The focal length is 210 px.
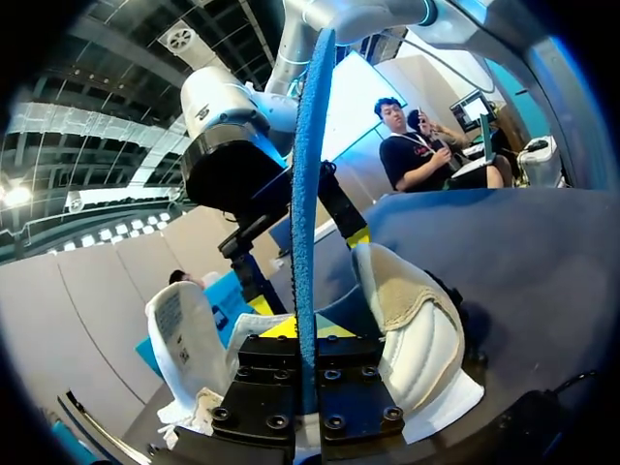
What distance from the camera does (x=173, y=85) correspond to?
2.916 meters

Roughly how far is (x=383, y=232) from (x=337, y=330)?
44.3 centimetres

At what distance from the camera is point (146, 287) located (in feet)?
5.188

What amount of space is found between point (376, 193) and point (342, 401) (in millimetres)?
2047

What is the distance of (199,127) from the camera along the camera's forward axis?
17.8 centimetres

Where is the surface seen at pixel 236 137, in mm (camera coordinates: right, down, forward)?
(-48, -68, 121)

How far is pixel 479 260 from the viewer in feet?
0.559

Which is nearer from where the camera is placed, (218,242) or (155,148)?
(218,242)

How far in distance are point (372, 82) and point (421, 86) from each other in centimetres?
104.5

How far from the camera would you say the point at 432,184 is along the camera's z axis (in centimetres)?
104.0

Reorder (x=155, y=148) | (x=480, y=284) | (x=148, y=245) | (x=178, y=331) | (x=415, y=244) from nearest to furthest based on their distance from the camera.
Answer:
(x=178, y=331), (x=480, y=284), (x=415, y=244), (x=148, y=245), (x=155, y=148)

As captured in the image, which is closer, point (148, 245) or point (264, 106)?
point (264, 106)

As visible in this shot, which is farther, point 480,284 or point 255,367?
point 480,284

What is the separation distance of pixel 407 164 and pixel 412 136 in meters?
0.262

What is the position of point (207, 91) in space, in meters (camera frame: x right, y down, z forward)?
(-0.126, -0.183, 0.185)

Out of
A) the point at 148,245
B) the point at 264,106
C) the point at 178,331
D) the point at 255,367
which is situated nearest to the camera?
the point at 255,367

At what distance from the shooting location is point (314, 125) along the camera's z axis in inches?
2.58

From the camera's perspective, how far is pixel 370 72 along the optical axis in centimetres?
119.5

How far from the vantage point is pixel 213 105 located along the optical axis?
0.176m

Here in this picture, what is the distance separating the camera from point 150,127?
3241 millimetres

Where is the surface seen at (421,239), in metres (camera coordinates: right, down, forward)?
(0.196, 0.004, 0.316)

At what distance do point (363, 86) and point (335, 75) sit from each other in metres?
0.280

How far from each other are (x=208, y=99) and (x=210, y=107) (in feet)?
0.066
